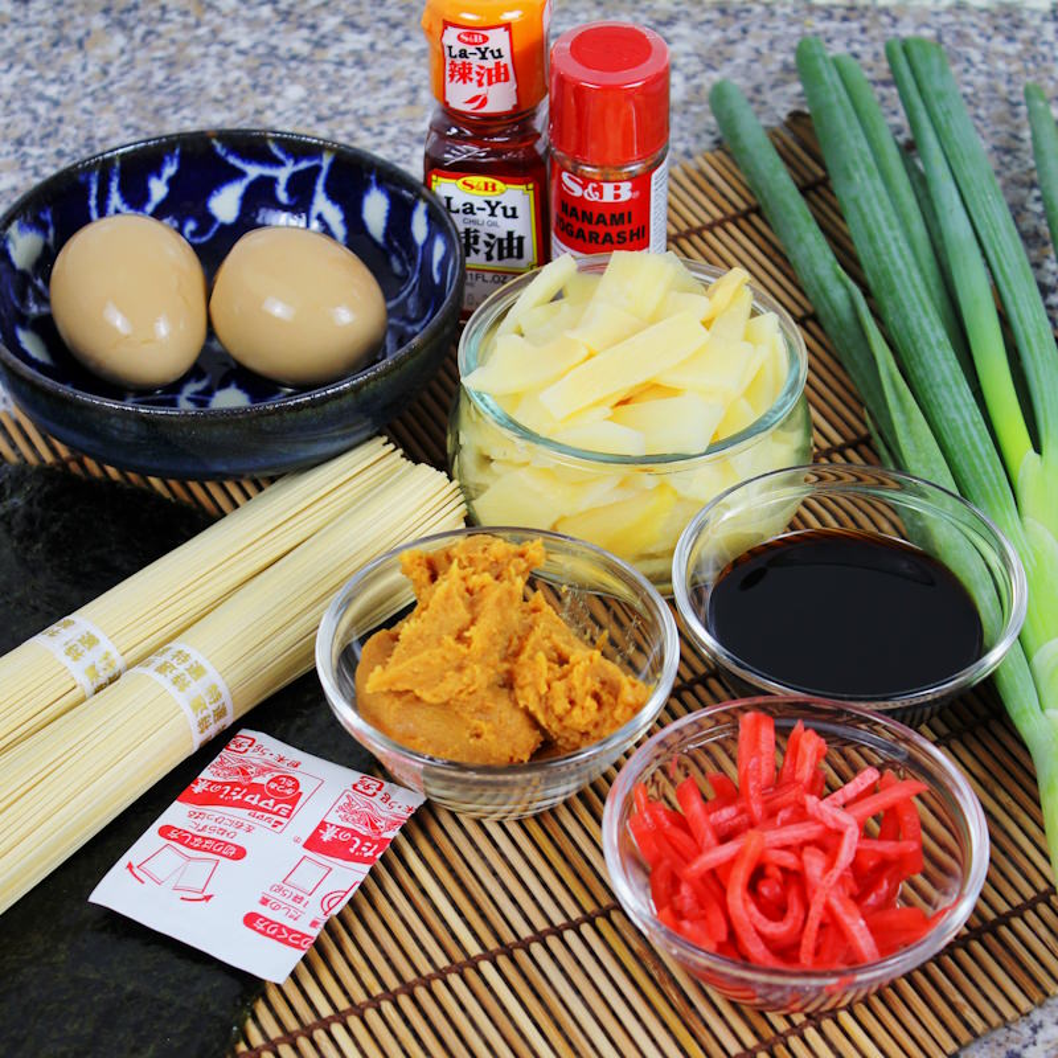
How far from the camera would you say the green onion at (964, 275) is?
717 millimetres or so.
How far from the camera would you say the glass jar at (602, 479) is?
636 millimetres or so.
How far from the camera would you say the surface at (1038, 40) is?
936 millimetres or so.
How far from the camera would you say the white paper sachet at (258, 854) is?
592 millimetres or so.
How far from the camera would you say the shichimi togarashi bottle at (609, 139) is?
672 millimetres or so.
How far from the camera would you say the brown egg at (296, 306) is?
674 millimetres or so.
